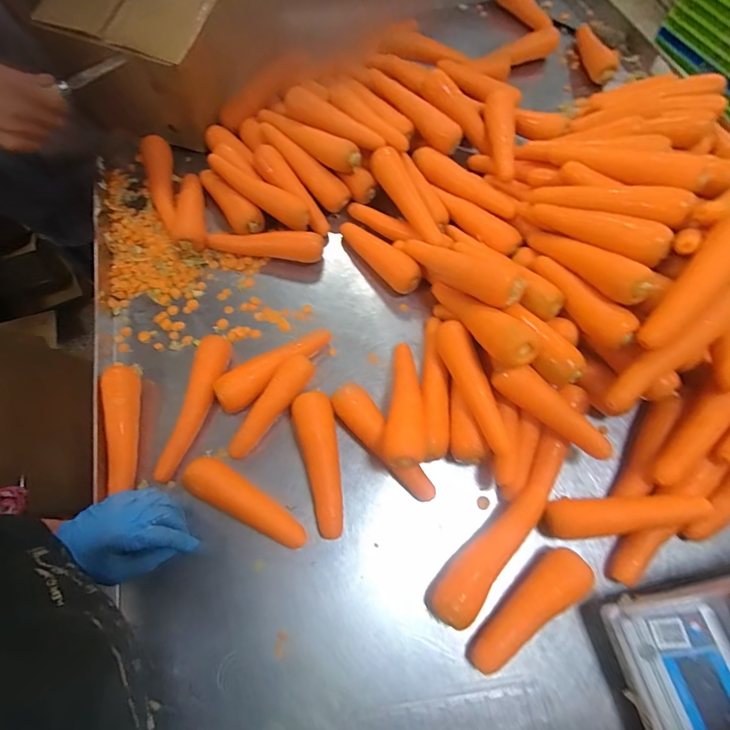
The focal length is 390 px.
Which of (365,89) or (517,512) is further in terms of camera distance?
(365,89)

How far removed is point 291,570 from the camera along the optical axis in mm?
461

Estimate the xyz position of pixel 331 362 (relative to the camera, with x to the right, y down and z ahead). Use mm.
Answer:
(-50, -4, 566)

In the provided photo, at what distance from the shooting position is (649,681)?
1.319 ft

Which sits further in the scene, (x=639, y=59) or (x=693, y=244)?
(x=639, y=59)

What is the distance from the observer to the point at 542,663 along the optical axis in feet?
1.440

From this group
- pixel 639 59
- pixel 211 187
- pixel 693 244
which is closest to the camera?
pixel 693 244

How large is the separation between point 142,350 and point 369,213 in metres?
0.413

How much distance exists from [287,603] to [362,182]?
617mm

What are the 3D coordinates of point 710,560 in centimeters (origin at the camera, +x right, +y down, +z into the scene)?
(41.6, 23.5, 49.6)

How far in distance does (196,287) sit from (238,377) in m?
0.189

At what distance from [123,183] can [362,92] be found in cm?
44.5

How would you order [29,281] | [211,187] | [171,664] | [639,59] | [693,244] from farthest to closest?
[29,281] → [639,59] → [211,187] → [693,244] → [171,664]

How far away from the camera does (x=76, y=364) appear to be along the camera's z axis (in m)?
1.011

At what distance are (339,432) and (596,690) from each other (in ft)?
1.295

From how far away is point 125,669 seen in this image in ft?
0.849

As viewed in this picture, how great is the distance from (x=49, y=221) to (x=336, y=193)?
53.9cm

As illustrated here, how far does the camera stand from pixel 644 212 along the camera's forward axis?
51.4cm

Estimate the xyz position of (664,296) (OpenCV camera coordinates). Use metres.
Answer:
(0.345, -0.080, 0.467)

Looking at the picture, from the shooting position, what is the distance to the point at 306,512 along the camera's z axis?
0.486 meters

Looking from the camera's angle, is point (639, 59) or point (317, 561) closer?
point (317, 561)

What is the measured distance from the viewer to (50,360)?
0.975 meters

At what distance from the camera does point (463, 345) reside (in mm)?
510
